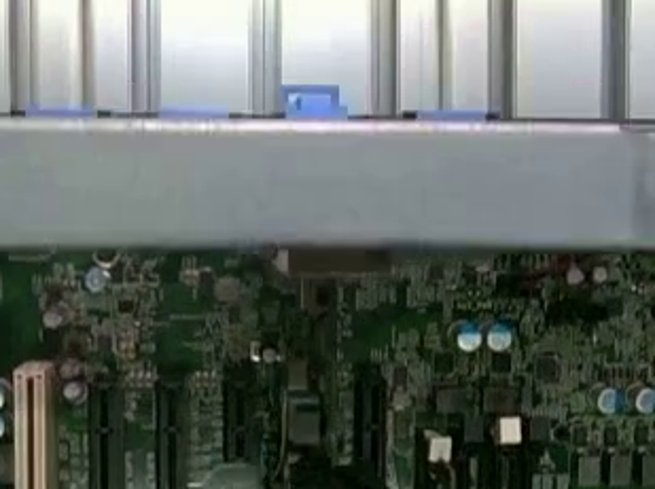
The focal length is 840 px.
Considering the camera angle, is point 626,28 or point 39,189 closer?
point 39,189

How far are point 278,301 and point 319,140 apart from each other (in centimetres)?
15.5

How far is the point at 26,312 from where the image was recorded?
0.824 ft

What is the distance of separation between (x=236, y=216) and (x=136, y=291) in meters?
0.156

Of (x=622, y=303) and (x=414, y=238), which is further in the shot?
(x=622, y=303)

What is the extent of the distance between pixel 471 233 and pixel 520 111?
0.605 ft

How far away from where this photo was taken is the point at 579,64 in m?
0.286

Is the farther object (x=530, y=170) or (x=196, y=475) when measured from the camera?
(x=196, y=475)

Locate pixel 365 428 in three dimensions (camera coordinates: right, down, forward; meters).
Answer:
(0.012, 0.057, 0.260)

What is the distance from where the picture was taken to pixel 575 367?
0.270 metres

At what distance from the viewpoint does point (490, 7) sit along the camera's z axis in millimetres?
283

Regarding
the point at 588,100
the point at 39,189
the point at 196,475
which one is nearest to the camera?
the point at 39,189

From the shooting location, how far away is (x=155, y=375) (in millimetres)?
257

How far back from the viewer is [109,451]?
25.5cm

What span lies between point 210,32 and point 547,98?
11.6cm

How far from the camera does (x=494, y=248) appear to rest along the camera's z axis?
11.4 centimetres

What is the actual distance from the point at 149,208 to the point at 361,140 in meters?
0.029

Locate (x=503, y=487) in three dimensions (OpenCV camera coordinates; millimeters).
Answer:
(55, 77, 267)

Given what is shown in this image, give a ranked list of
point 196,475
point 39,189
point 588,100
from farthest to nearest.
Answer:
1. point 588,100
2. point 196,475
3. point 39,189

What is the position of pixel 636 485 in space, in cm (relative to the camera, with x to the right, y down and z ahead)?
(10.0, 7.8, 27.4)

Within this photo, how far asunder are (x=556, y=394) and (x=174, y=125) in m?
0.198

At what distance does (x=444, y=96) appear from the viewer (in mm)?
282

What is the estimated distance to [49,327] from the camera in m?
0.245
